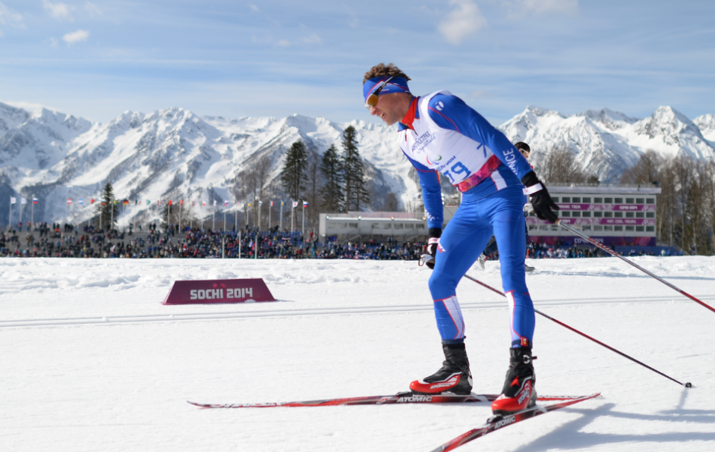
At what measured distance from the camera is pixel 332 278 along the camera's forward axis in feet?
45.2

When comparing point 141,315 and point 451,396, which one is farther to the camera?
point 141,315

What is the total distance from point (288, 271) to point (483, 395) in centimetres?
1100

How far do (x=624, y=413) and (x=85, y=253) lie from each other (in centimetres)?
3373

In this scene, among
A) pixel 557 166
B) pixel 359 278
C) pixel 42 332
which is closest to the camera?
pixel 42 332

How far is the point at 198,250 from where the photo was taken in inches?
1463

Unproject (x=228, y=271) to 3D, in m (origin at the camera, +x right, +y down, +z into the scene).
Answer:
(-2.89, 1.00, 13.98)

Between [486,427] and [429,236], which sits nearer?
[486,427]

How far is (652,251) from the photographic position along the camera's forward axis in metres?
49.2

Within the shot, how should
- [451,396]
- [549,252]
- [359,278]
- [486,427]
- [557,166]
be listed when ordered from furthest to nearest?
[557,166]
[549,252]
[359,278]
[451,396]
[486,427]

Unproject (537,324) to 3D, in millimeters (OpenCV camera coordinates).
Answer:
(2270, 1220, 7662)

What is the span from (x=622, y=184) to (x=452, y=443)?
80343mm

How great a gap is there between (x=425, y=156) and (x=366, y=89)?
2.03 ft

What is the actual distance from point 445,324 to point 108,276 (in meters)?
10.2

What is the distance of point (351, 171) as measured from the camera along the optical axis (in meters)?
69.0

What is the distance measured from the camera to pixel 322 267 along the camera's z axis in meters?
16.6

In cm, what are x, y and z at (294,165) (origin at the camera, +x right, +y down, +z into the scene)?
(-736, -723, 7110)

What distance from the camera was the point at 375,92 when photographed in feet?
13.3

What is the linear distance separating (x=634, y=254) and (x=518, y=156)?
4029 centimetres

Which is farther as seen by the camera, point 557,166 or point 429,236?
point 557,166

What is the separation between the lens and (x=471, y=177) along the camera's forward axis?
3952 millimetres

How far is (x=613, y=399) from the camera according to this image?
3.96 metres

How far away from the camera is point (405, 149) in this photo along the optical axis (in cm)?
432
